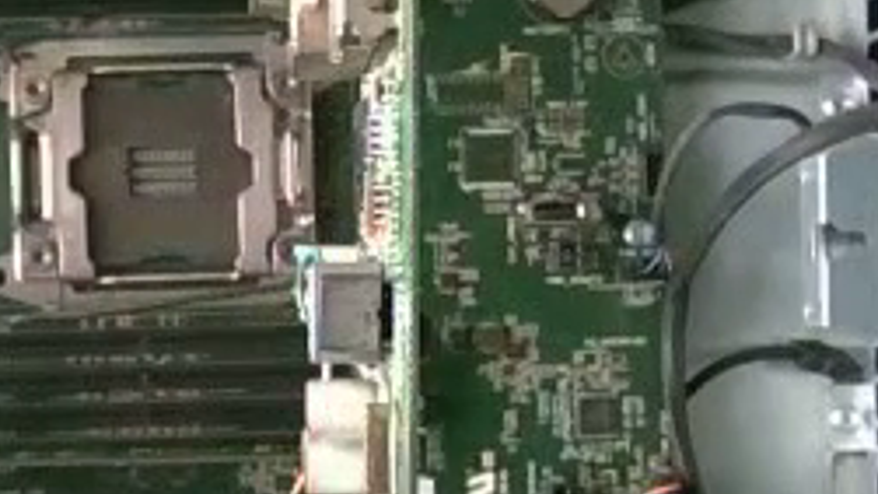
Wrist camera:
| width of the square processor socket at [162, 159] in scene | 8.2 centimetres |
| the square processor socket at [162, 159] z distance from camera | 38.5 centimetres |
